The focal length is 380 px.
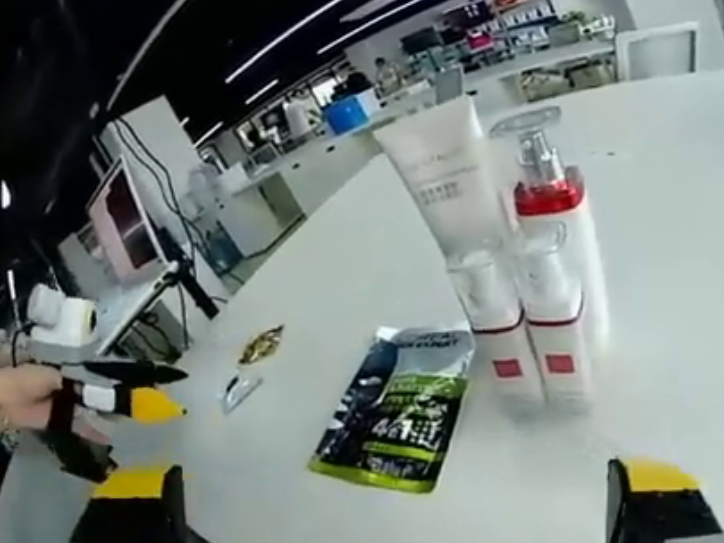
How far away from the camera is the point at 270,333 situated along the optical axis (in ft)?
1.685

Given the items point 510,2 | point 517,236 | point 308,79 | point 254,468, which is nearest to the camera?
point 517,236

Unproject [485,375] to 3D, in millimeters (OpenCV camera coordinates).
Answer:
(91, 77, 259)

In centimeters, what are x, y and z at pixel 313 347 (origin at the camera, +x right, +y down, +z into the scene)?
(-5.6, 8.6, 42.1)

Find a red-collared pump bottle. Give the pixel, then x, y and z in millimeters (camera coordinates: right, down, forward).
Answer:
(549,225), at (87, -23, 160)

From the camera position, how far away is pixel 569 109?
73.2cm

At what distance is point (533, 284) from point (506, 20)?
534.5 centimetres

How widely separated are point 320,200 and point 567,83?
289.6 centimetres

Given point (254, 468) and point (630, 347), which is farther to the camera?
point (254, 468)

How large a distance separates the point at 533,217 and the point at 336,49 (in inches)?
236.70

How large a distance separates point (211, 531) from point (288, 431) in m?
0.123

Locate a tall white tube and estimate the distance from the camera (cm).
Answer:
(440, 181), 20.5 cm

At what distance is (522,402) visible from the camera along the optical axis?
204 millimetres

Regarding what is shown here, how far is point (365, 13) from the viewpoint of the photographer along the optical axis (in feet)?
15.097

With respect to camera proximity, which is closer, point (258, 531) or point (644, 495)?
point (644, 495)

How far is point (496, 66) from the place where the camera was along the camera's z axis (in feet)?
8.294

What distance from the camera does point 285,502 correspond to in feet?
0.816

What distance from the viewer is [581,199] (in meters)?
0.168

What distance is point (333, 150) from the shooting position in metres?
2.807
